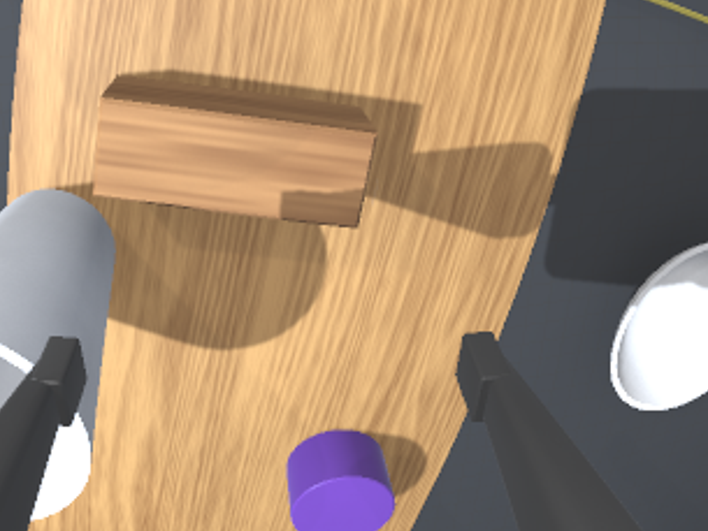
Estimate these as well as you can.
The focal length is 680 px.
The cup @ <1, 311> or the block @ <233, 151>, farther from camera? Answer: the block
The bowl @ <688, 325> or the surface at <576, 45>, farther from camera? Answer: the bowl @ <688, 325>
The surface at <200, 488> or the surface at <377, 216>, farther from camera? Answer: the surface at <200, 488>
